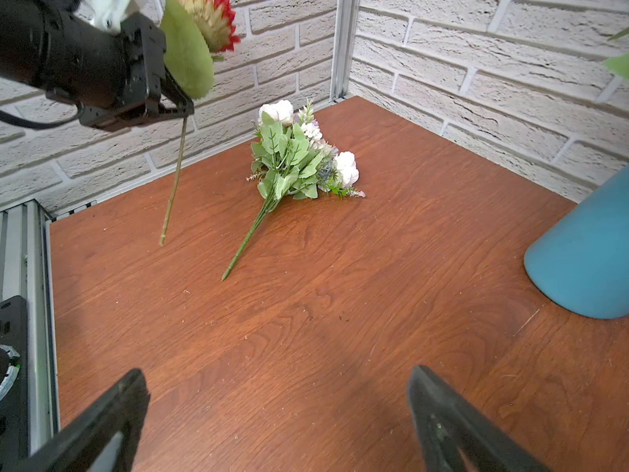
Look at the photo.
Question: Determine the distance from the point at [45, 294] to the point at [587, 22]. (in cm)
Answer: 79.9 centimeters.

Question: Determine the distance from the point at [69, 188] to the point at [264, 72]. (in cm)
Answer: 45.6 centimeters.

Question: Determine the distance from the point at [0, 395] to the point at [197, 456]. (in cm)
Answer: 21.5 centimeters.

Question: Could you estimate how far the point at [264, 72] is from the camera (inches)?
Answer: 22.6 inches.

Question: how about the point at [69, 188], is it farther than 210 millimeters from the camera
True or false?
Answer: True.

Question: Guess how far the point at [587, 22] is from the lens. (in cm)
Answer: 39.6 centimeters.

